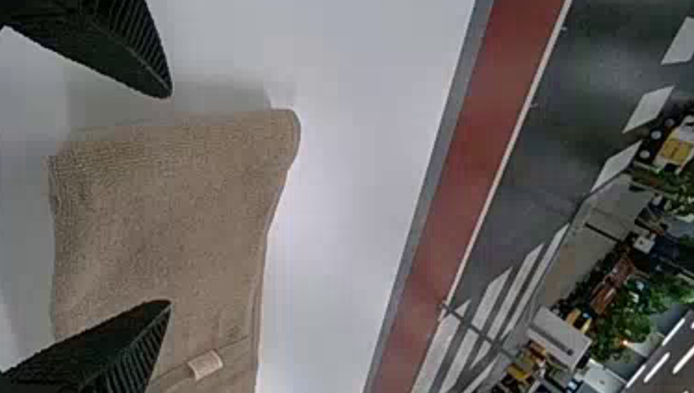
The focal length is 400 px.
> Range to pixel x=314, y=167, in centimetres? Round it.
40
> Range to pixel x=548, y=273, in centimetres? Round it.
639
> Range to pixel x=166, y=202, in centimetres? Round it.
27
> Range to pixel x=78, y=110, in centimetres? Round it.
23
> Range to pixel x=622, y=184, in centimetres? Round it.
725
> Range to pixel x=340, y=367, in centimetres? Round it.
68
